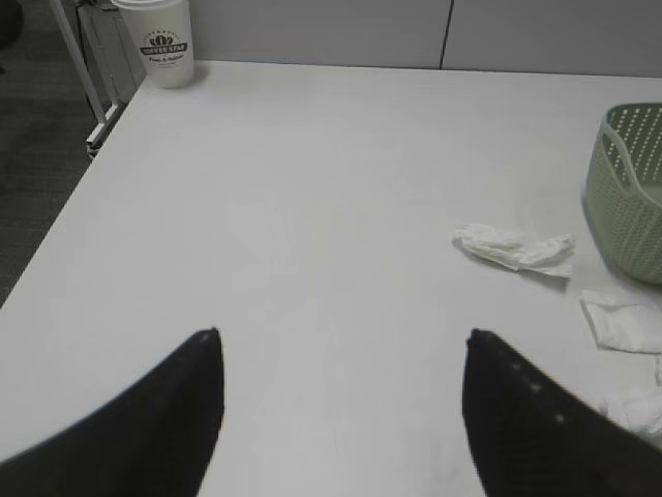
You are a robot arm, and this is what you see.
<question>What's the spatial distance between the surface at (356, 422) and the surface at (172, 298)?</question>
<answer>0.185 meters.</answer>
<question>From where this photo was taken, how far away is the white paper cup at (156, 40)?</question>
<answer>0.604 meters.</answer>
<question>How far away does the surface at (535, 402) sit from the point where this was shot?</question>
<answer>0.085 meters.</answer>
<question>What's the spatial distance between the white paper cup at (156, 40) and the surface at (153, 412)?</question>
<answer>0.609 meters.</answer>
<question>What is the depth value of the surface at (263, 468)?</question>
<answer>0.340 meters.</answer>
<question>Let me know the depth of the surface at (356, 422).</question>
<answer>0.362 meters.</answer>
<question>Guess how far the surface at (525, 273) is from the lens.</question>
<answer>0.460 meters.</answer>
